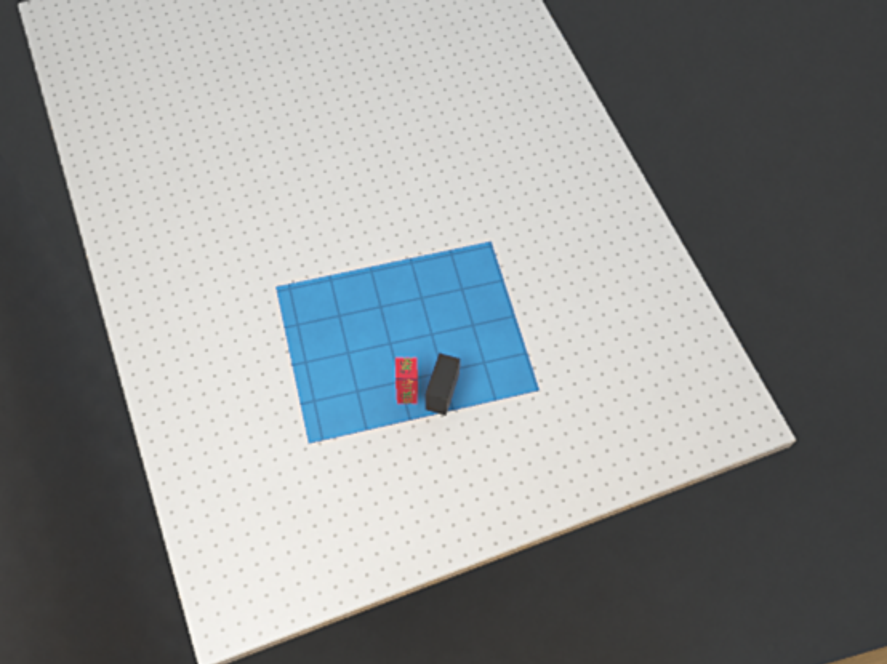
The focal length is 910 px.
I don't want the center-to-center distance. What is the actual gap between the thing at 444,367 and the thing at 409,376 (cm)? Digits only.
1.2
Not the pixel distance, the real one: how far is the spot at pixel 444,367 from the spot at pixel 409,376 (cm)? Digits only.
6.1
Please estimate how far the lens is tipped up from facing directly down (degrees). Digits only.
27
